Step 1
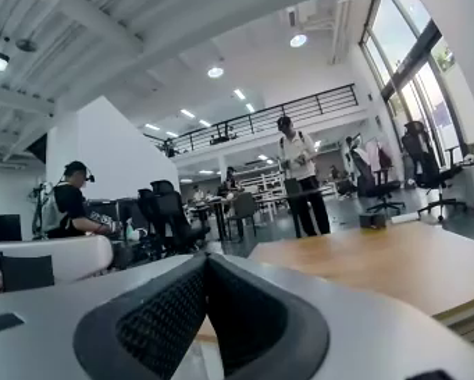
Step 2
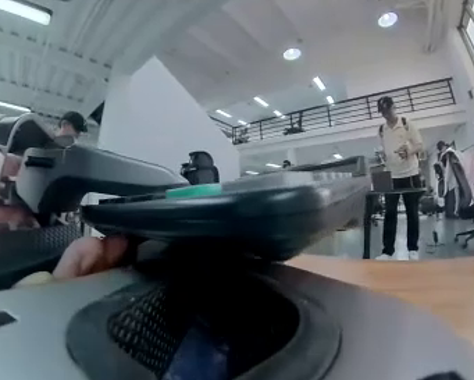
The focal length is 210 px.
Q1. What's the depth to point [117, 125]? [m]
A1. 2.47 meters

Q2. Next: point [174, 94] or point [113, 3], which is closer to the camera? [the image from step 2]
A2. point [113, 3]

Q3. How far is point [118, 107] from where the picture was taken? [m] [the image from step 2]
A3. 2.46 meters

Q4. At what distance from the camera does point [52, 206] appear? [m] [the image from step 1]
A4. 1.45 meters

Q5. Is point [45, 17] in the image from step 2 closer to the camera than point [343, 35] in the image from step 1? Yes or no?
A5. yes

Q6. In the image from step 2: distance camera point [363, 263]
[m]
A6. 0.69 meters

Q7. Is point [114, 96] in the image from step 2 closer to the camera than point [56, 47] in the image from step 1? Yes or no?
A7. no

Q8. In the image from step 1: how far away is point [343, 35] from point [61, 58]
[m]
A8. 6.63 meters

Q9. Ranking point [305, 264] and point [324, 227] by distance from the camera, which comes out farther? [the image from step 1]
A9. point [324, 227]

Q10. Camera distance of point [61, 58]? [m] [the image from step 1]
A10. 1.52 meters

